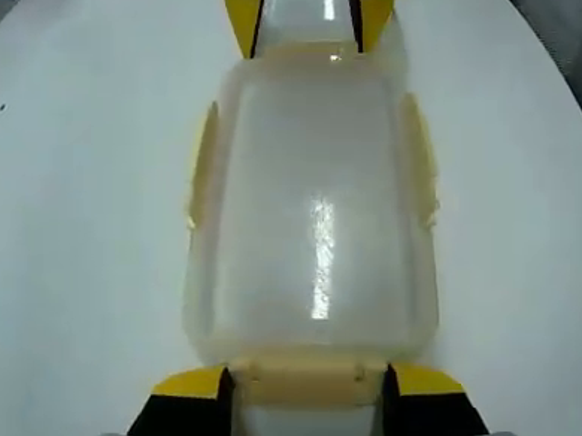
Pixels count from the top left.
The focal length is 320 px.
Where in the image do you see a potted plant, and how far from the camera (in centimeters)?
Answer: not visible
